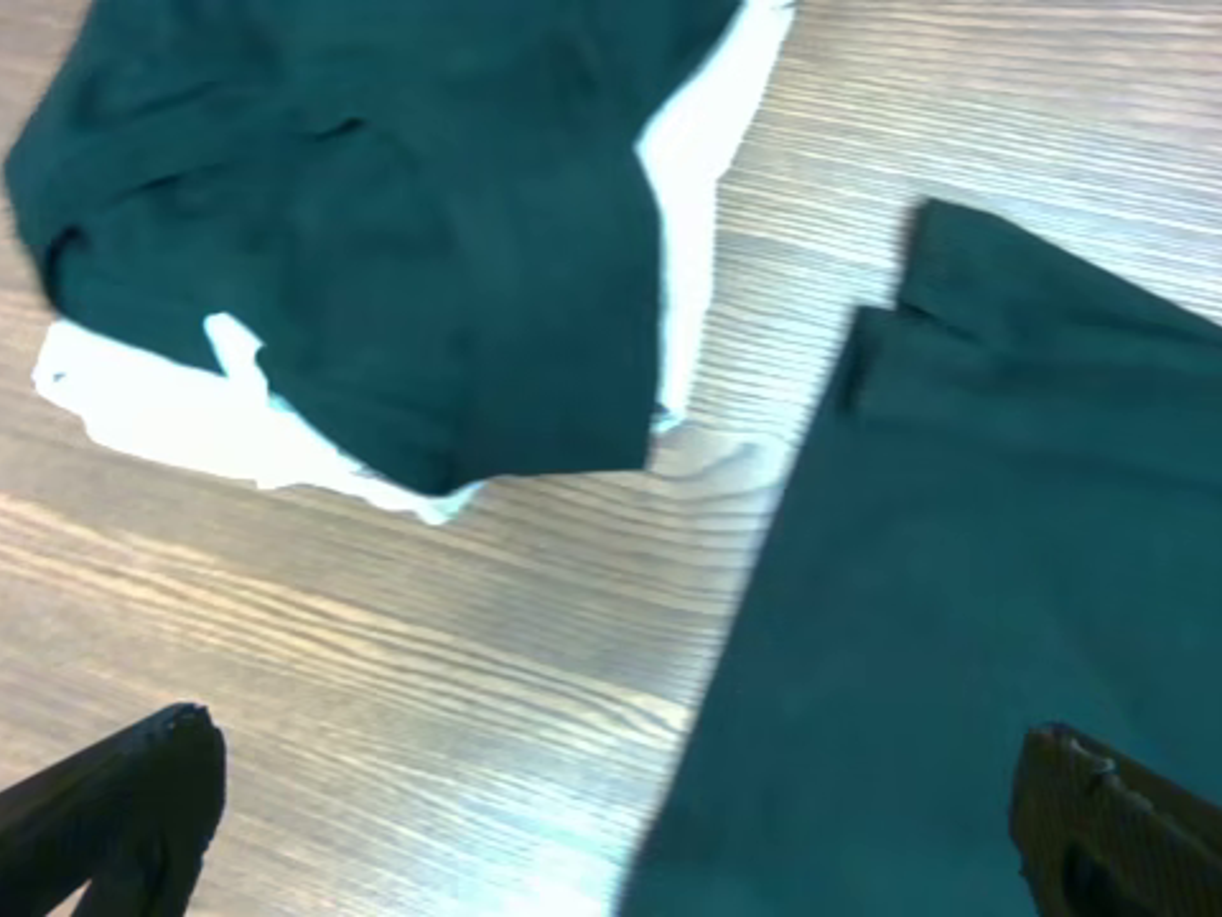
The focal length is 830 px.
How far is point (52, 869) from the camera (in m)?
0.068
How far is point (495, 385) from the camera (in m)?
0.257
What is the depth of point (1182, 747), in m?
0.345
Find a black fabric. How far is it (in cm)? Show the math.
Position in the image: (342, 169)
Opposite edges: (29, 247), (658, 247)
Span in pixels = 658 − 29 = 629 px
True span ≈ 22.4 cm
Distance = focal length × true span / span in pixels = 830 × 22.4 / 629 = 29.6 cm
